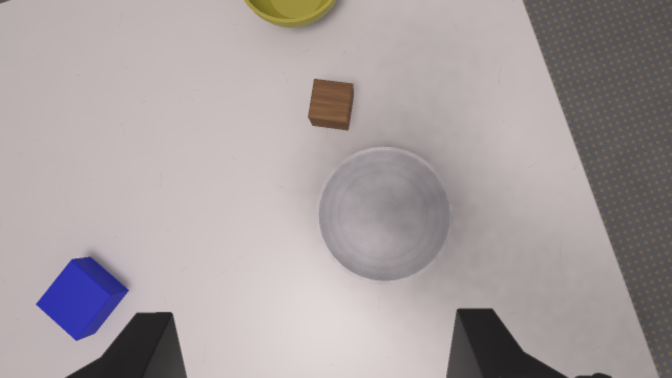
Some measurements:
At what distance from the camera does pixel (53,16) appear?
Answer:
40.8 centimetres
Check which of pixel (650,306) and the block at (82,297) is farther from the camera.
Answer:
pixel (650,306)
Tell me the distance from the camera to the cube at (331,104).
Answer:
34.8 centimetres
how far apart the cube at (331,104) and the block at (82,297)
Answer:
26.6 centimetres
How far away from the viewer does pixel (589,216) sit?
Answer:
35.8 centimetres
